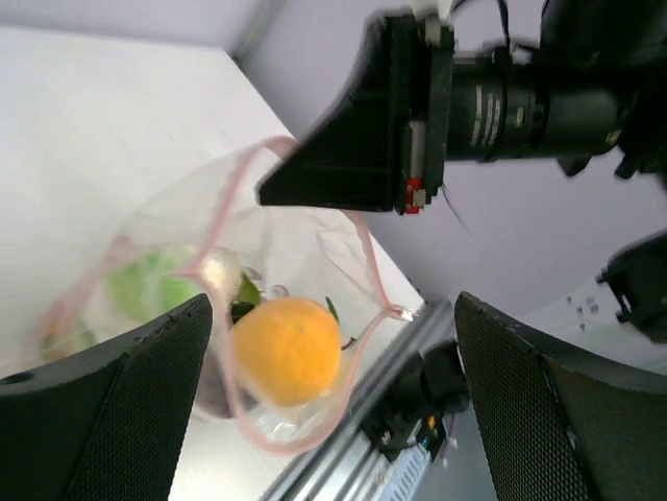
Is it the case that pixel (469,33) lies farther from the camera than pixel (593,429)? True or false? true
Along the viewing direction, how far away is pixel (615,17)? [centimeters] about 18.8 cm
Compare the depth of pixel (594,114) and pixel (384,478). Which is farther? pixel (384,478)
